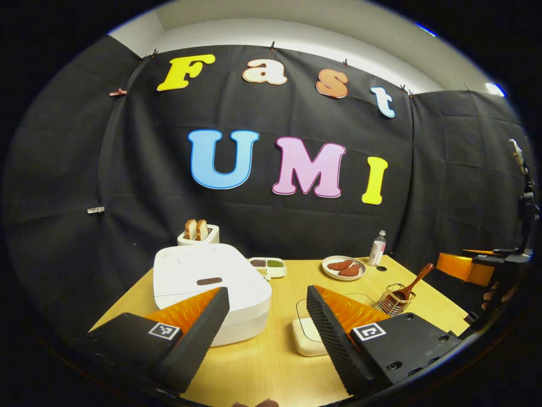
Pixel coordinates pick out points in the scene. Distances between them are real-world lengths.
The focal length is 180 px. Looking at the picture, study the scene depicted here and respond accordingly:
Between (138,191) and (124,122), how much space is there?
1.462 feet

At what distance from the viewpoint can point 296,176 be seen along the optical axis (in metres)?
0.822

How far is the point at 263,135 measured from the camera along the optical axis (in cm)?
78.5

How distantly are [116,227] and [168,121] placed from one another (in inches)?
25.75

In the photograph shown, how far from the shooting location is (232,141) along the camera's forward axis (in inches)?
30.32

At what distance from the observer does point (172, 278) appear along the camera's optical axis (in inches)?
11.80

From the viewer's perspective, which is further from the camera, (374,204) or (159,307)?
(374,204)

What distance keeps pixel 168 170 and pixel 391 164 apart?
118.3 centimetres

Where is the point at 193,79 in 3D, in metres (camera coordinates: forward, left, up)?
(0.675, 0.402, 0.754)

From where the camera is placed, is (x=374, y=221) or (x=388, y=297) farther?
(x=374, y=221)

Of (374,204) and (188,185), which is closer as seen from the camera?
(188,185)

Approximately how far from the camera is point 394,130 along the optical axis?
0.826 metres

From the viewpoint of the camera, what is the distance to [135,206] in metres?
0.710

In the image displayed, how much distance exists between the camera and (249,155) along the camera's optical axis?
78.7 cm

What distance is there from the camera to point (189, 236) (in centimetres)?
60.2

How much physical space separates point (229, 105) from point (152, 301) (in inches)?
37.33

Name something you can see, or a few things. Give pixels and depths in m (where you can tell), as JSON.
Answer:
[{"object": "wire chopstick holder", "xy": [393, 303]}, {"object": "table", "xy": [270, 367]}, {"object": "white rice cooker", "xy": [206, 285], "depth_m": 0.298}, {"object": "small bottle", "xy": [377, 249], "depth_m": 0.707}, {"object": "wooden spoon", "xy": [416, 281]}]

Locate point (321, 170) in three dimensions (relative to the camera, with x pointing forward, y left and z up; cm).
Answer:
(82.4, -24.1, 17.6)
